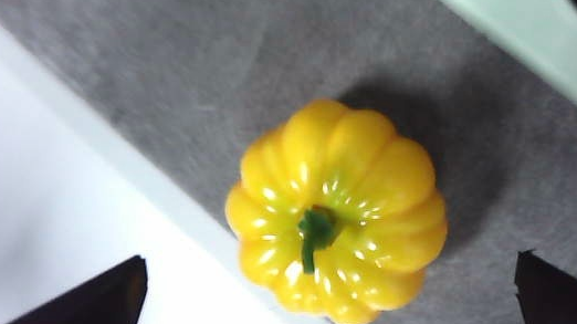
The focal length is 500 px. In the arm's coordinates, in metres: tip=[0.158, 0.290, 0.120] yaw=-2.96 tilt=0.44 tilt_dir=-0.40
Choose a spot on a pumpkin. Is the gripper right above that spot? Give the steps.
Pumpkin: pixel (335, 212)
Where the gripper would land: (382, 224)
Offset right in the image ≈ -0.016 m
Offset up in the image ≈ 0.002 m
Image right, in the arm's axes = (cos(yaw), sin(yaw)) = (cos(-2.96), sin(-2.96)) = (-0.984, -0.181)
Image up, in the arm's axes = (-sin(yaw), cos(yaw)) = (0.181, -0.984)
Move = offset right · image right + offset up · image up = -0.016 · (-0.984, -0.181) + 0.002 · (0.181, -0.984) = (0.016, 0.001) m
Target = tip + move = (0.158, 0.290) + (0.016, 0.001) = (0.174, 0.291) m
Distance to move = √(0.016² + 0.001²) = 0.016 m
Lined up (within 0.02 m)? 0.016 < 0.02, so yes
